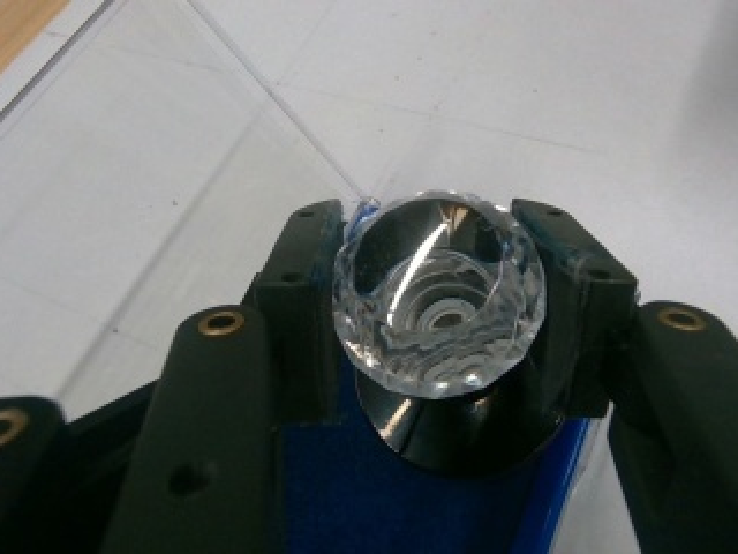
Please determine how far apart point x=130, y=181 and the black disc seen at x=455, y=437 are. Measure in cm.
My estimate is 17.6 centimetres.
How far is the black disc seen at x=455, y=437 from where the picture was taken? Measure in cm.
Its depth is about 9.9 centimetres.
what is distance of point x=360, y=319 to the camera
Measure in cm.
It's about 8.8 centimetres away.
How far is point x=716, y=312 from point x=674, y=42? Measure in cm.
It comes to 11.0 centimetres.
